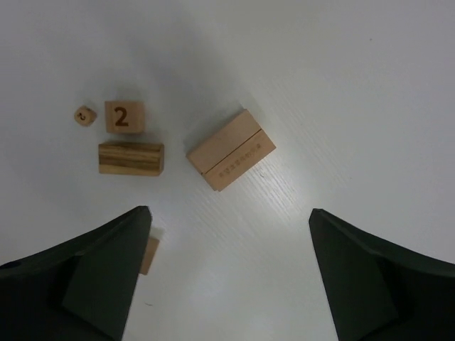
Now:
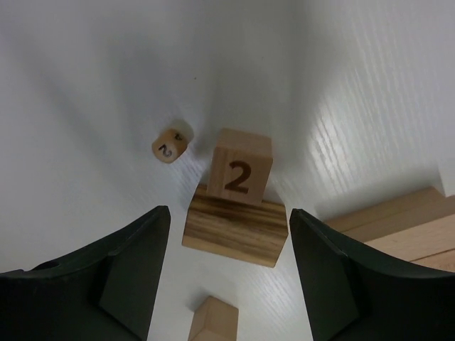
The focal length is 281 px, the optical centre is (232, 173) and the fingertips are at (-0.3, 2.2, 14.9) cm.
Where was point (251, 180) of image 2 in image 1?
[128, 117]
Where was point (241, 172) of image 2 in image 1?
[121, 113]
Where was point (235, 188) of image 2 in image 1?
[121, 124]
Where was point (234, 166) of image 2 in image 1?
[117, 110]
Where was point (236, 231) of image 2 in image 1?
[129, 153]
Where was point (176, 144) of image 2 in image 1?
[88, 112]
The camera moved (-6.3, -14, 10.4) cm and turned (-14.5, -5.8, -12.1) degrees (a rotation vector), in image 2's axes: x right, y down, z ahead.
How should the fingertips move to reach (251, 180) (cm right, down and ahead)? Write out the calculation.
In image 1: (128, 117)
Lens distortion: small
With the camera's turn undone = (128, 117) rotated by (14.5, 5.8, 12.1) degrees = (173, 21)
Shift in y = 21 - 180 = -159 px
Pixels from centre = 21 - 173 = -152 px
Depth = (focal length × move down - pixels from centre × move ahead) / shift = (281 × (-14) - (-152) × 10.4) / (-159) = (-3934 - (-1580.8)) / (-159) = -2353.2 / (-159) = 14.8 cm
Right of the camera = (x - centre x) × depth / focal length = (251 - 232) × 14.8 / 281 = 1.0 cm
Down from the camera = (y - centre y) × depth / focal length = (180 - 173) × 14.8 / 281 = 0.4 cm
Offset = (right, down, depth) - fingertips = (1.0, 0.4, 14.8) - (-0.3, 2.2, 14.9) = (1.3, -1.8, -0.1) cm
Between the fingers? maybe
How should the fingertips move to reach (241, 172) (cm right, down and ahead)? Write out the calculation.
In image 1: (121, 113)
Lens distortion: small
With the camera's turn undone = (121, 113) rotated by (14.5, 5.8, 12.1) degrees = (167, 15)
Shift in y = 15 - 172 = -157 px
Pixels from centre = 15 - 173 = -158 px
Depth = (focal length × move down - pixels from centre × move ahead) / shift = (281 × (-14) - (-158) × 10.4) / (-157) = (-3934 - (-1643.2)) / (-157) = -2290.8 / (-157) = 14.6 cm
Right of the camera = (x - centre x) × depth / focal length = (241 - 232) × 14.6 / 281 = 0.5 cm
Down from the camera = (y - centre y) × depth / focal length = (172 - 173) × 14.6 / 281 = -0.1 cm
Offset = (right, down, depth) - fingertips = (0.5, -0.1, 14.6) - (-0.3, 2.2, 14.9) = (0.8, -2.3, -0.3) cm
Between the fingers? no
